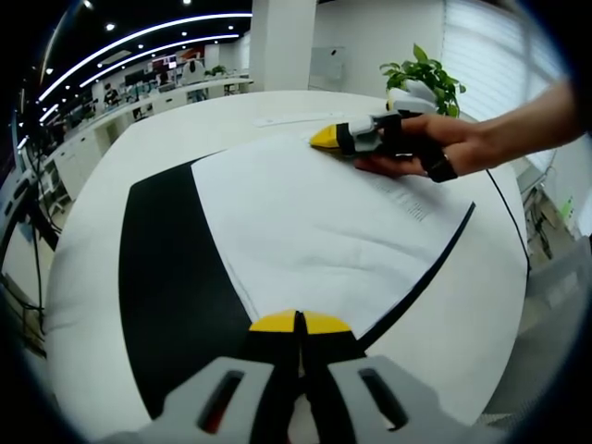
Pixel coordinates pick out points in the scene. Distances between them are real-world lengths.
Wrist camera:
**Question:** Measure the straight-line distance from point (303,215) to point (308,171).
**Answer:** 8.1 cm.

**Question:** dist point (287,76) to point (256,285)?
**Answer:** 300.2 cm.

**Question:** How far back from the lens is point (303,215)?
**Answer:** 18.7 cm.

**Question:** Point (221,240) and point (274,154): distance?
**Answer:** 16.5 cm.

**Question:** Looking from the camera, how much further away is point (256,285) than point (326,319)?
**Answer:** 4.0 cm.

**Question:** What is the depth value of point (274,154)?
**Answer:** 27.5 cm.

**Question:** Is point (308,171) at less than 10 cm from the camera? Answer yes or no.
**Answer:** No.

